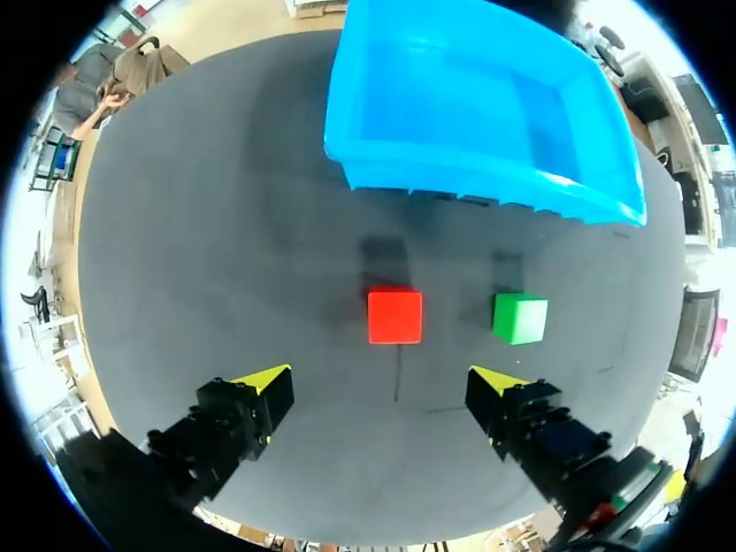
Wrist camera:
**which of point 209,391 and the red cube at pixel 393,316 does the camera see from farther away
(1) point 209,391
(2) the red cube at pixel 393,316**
(2) the red cube at pixel 393,316

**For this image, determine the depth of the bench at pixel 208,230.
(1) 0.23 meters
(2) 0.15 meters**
(2) 0.15 meters

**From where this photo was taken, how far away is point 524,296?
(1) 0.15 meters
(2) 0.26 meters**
(1) 0.15 meters

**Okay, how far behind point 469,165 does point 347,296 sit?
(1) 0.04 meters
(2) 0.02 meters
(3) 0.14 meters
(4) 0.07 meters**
(4) 0.07 meters

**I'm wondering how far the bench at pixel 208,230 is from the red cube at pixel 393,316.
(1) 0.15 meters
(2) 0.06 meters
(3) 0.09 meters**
(1) 0.15 meters

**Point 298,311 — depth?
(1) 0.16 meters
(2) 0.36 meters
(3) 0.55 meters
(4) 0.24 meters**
(1) 0.16 meters

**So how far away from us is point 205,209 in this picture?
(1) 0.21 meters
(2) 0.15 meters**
(2) 0.15 meters

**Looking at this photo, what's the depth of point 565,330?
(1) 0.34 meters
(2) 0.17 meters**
(2) 0.17 meters

